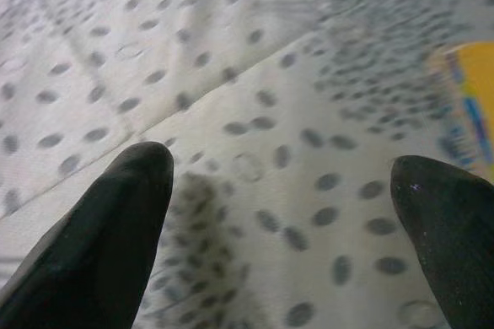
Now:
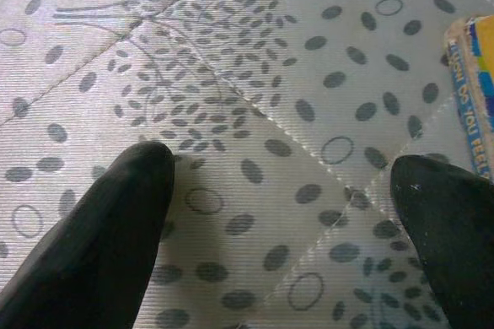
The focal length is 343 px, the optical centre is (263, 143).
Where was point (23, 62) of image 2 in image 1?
[229, 40]
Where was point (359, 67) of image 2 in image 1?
out of view
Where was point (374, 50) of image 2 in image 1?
out of view
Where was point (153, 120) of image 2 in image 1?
[351, 96]
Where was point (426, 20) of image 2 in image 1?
out of view
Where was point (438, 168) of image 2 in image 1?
on the gripper
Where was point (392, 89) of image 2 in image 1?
out of view
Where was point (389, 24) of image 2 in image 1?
out of view
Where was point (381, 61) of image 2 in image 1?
out of view
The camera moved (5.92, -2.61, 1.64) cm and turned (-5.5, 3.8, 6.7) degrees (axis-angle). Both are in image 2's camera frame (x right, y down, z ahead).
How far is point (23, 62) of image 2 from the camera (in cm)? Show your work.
Match in image 1: (229, 40)
Lens distortion: small
With the camera's turn undone = (229, 40) rotated by (5.5, -3.8, -6.7) degrees = (190, 8)
Disparity in x = 190 - 23 = 167 px
Pixels from centre = 190 - 263 = -73 px
Depth = (focal length * move right - pixels from centre * move ahead) / disparity = (343 * 5.92 - (-73) * 1.64) / 167 = (2030.56 - (-119.72)) / 167 = 2150.28 / 167 = 12.9 cm
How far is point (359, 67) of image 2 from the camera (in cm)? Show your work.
Match in image 1: out of view, so can't triangulate
Depth: about 11.9 cm
